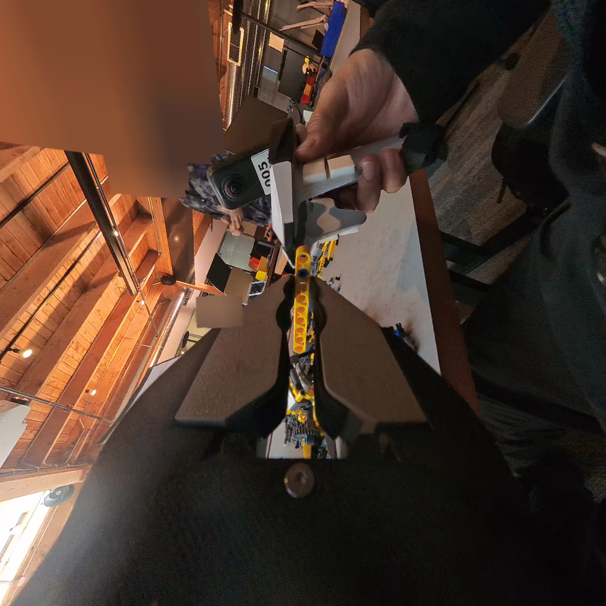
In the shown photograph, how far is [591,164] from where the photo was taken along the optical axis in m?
0.135

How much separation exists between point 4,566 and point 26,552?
0.899ft

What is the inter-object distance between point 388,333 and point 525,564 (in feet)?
0.198

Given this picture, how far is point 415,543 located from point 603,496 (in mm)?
863

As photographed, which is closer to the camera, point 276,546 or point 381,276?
point 276,546

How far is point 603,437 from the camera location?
558 mm

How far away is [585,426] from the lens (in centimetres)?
26.6

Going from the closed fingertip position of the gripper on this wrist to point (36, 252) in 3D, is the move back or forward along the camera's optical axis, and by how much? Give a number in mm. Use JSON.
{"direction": "forward", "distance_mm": 3035}

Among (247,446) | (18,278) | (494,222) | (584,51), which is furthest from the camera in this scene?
(18,278)

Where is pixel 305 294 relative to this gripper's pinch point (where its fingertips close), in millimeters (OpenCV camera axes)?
(2, 10, -18)

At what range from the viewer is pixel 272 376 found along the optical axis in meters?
0.076

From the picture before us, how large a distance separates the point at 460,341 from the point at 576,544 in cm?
17.1

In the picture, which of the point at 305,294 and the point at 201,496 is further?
the point at 305,294

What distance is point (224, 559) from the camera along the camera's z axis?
0.041 m

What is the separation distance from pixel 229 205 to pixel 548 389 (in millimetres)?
366

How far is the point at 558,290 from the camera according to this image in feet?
0.697

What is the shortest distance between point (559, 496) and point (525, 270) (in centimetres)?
27.3

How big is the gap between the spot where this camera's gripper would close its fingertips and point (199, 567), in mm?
127

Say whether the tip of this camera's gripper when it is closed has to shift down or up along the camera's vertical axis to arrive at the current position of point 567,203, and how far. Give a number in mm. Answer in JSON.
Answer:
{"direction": "up", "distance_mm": 70}

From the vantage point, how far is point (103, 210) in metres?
3.571

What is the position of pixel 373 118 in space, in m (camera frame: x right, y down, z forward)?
(0.059, -0.154, 0.212)

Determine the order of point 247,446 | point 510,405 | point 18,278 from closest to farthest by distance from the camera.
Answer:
1. point 247,446
2. point 510,405
3. point 18,278

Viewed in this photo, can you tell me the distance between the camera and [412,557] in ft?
0.134

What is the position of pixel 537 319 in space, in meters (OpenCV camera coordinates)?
(0.220, 0.015, 0.239)

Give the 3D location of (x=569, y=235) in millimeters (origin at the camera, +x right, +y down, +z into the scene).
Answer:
(217, -55, 207)

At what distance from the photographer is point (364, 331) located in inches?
3.66

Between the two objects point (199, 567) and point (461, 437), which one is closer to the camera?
point (199, 567)
